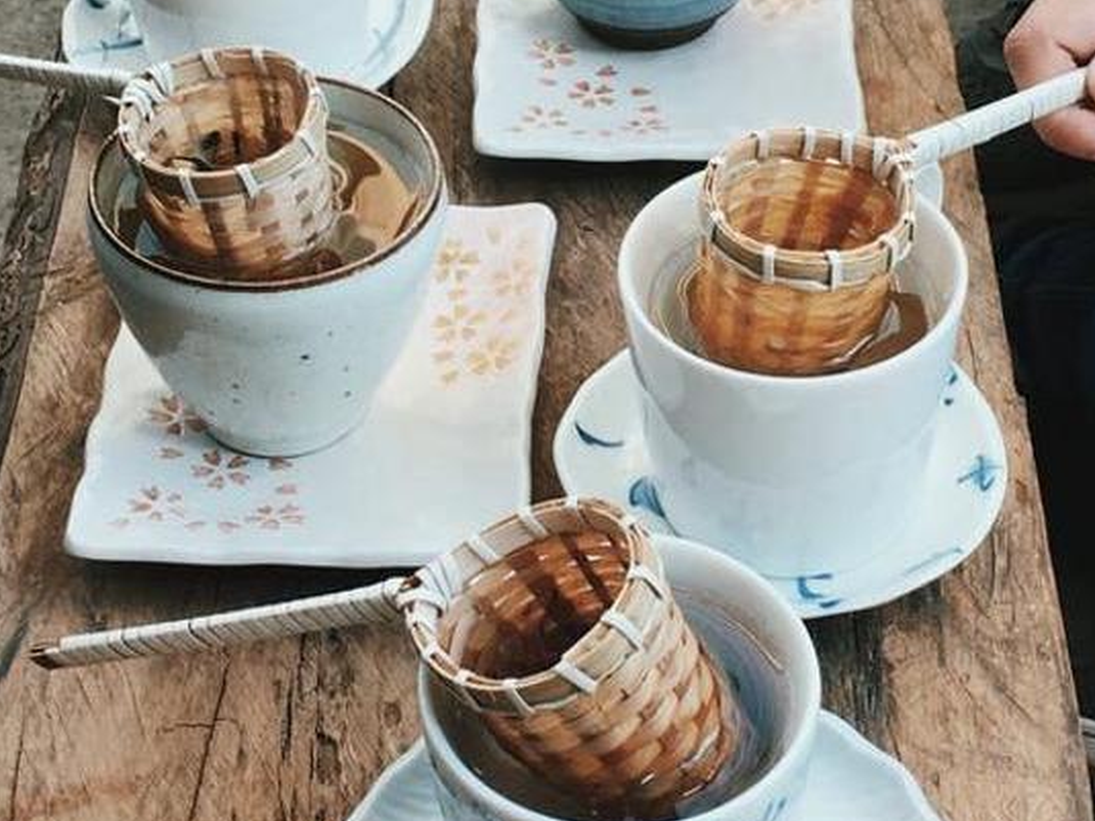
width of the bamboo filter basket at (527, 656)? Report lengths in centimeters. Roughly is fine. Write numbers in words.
Six centimetres

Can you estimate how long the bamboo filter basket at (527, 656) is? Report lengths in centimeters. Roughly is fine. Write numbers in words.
Fifteen centimetres

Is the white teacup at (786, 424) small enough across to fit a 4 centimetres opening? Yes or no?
No

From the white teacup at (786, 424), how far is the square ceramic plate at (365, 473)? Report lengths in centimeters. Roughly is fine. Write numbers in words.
Twelve centimetres

